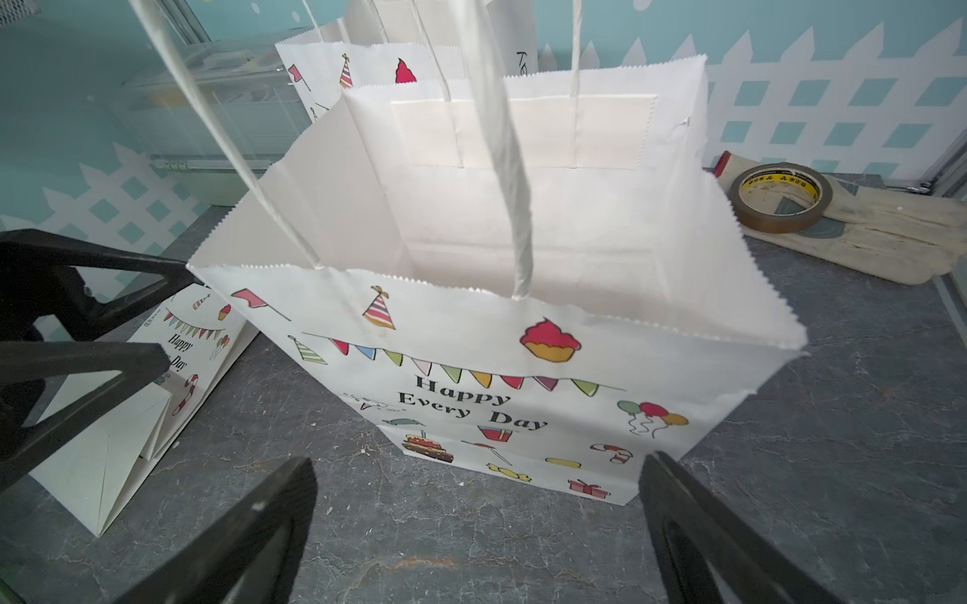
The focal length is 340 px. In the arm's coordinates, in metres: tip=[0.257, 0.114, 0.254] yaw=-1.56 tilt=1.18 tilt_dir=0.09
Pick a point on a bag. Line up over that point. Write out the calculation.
Bag: at (408, 233)
Spot straight below the gripper: (528, 564)
Error right in the image ≈ -0.080 m
Error up in the image ≈ 0.212 m
Image right, in the arm's axes = (cos(yaw), sin(yaw)) = (cos(-1.56), sin(-1.56)) = (0.011, -1.000)
Image up, in the arm's axes = (-sin(yaw), cos(yaw)) = (1.000, 0.011)
Move = error right × image right + error up × image up = -0.080 × (0.011, -1.000) + 0.212 × (1.000, 0.011) = (0.211, 0.082) m
Target = tip + move = (0.257, 0.114) + (0.211, 0.082) = (0.468, 0.196) m
Length of the move = √(0.211² + 0.082²) = 0.226 m
Lined up to begin with (within 0.02 m)? 0.226 ≥ 0.02, so no
